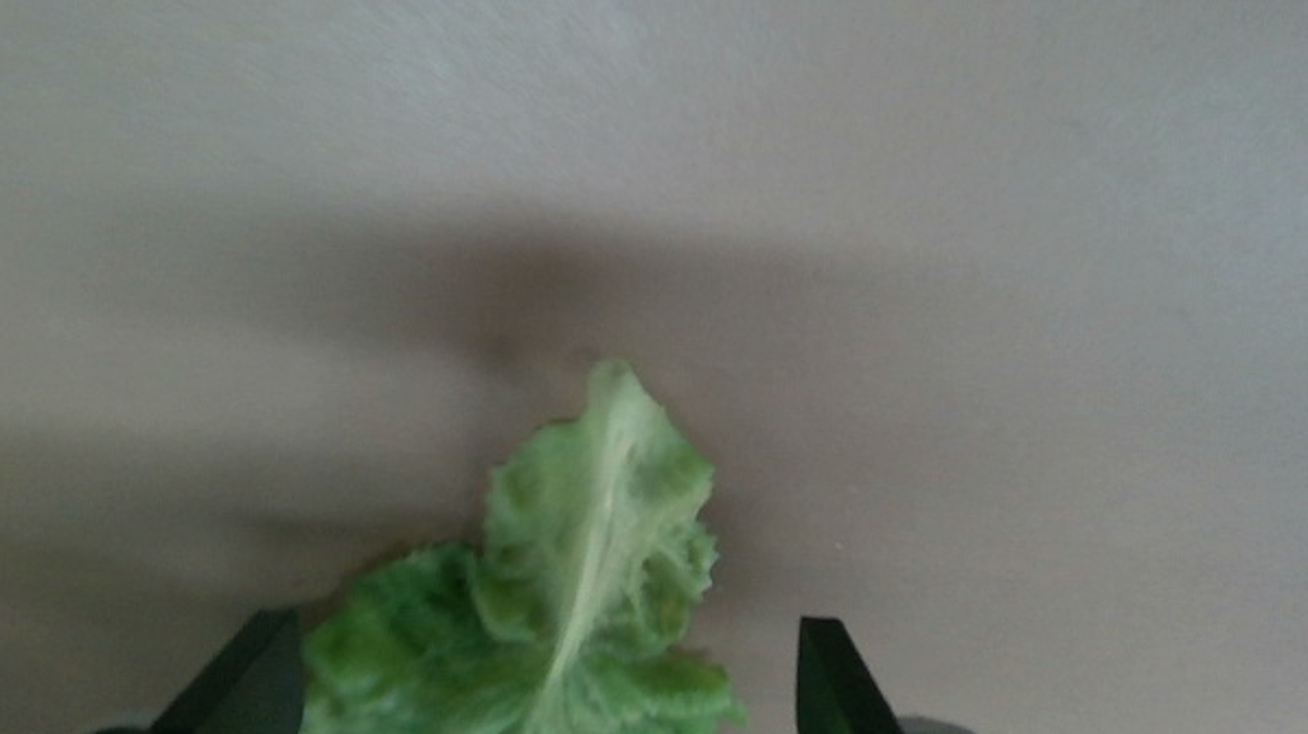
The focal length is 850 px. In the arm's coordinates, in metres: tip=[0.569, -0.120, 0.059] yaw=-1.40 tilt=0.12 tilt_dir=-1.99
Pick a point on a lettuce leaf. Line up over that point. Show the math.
Lettuce leaf: pixel (544, 697)
Spot straight below the gripper: (547, 527)
Offset right in the image ≈ -0.002 m
Offset up in the image ≈ -0.042 m
Image right, in the arm's axes = (cos(yaw), sin(yaw)) = (cos(-1.40), sin(-1.40)) = (0.170, -0.985)
Image up, in the arm's axes = (-sin(yaw), cos(yaw)) = (0.985, 0.170)
Move = offset right × image right + offset up × image up = -0.002 × (0.170, -0.985) + (-0.042) × (0.985, 0.170) = (-0.042, -0.005) m
Target = tip + move = (0.569, -0.120) + (-0.042, -0.005) = (0.527, -0.125) m
Distance to move = √((-0.042)² + (-0.005)²) = 0.042 m
Lined up already (within 0.02 m)? 0.042 ≥ 0.02, so no
